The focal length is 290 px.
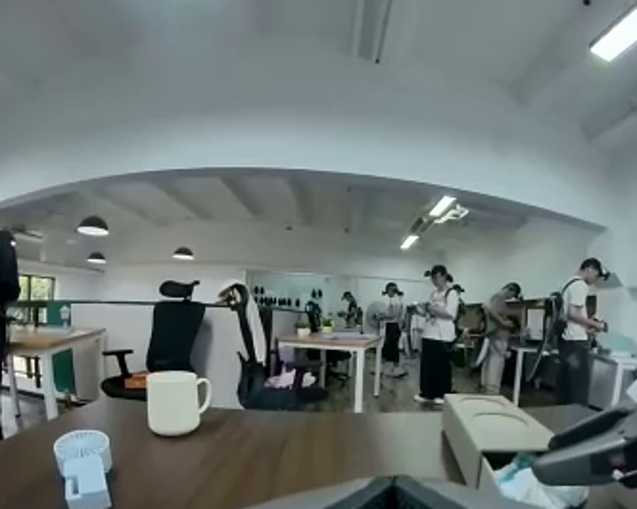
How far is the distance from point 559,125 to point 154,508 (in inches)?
156.11

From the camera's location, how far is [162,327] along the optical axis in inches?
85.38

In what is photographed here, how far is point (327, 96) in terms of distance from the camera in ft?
8.75

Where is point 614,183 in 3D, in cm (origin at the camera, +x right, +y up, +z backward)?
(324.5, 108.9, -232.5)

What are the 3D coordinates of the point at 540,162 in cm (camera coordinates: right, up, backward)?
(212.8, 107.3, -243.2)

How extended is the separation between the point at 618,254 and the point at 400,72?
2.96 meters

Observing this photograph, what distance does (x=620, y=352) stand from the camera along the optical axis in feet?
5.04

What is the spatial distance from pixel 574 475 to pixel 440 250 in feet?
18.12

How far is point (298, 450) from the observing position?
37.8cm

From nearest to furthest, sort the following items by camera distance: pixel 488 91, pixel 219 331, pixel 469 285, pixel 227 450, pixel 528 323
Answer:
pixel 227 450 < pixel 219 331 < pixel 488 91 < pixel 528 323 < pixel 469 285

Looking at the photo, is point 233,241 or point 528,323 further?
point 233,241

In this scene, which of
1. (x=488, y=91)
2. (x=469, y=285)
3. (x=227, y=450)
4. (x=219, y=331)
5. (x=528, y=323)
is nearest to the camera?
(x=227, y=450)

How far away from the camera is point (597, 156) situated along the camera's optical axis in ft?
7.93

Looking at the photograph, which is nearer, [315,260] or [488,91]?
[488,91]

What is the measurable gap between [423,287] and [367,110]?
3493 mm

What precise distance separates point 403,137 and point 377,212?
287.3 centimetres

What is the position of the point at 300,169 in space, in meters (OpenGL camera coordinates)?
(-0.163, 0.717, -2.568)

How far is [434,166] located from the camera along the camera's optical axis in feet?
8.14

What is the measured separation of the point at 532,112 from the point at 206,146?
319.8cm

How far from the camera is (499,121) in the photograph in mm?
2535

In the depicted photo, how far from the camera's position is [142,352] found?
223.0 cm

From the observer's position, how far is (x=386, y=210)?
527.5cm

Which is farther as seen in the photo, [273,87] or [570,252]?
[570,252]
